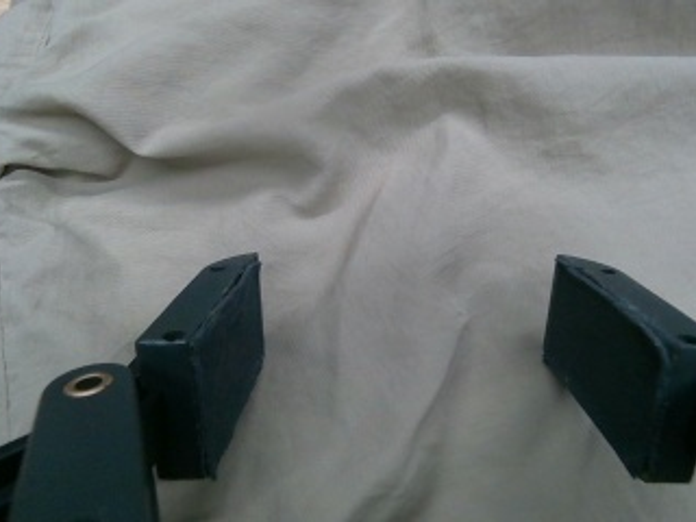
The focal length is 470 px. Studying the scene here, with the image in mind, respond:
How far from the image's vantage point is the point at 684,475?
67 mm

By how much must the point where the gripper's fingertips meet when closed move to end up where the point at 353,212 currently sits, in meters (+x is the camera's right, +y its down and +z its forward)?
(-0.011, -0.019, 0.002)

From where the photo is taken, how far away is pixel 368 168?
12.3 cm

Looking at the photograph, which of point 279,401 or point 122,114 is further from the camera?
point 122,114

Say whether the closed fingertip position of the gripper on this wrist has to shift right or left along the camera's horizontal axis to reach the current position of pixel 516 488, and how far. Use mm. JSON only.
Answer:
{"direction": "right", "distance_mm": 20}

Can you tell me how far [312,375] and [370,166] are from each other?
56 mm

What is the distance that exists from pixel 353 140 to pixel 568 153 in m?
0.057

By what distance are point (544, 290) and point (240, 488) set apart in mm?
75

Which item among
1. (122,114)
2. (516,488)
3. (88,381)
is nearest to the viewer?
(88,381)

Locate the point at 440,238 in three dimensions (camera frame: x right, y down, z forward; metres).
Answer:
(0.021, -0.005, 0.107)

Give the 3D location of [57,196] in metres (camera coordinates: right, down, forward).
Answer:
(-0.072, -0.016, 0.118)

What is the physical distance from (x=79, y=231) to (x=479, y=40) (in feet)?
0.408

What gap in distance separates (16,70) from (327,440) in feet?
0.455

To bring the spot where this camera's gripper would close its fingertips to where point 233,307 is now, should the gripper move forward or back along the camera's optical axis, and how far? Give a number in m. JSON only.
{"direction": "back", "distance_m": 0.032}

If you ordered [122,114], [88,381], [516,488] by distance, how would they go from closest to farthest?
1. [88,381]
2. [516,488]
3. [122,114]

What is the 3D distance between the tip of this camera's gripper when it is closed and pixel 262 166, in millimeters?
48

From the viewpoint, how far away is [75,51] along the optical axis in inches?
5.60

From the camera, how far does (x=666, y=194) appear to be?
0.115 meters

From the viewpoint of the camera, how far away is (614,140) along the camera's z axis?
12.3cm

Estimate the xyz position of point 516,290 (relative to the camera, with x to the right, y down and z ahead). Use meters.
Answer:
(0.037, 0.006, 0.102)

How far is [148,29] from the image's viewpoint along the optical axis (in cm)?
14.0

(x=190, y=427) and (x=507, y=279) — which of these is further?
(x=507, y=279)

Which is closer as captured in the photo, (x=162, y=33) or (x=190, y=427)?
(x=190, y=427)

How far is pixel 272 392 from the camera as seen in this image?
96 millimetres

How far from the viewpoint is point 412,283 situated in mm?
103

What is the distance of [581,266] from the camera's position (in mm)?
88
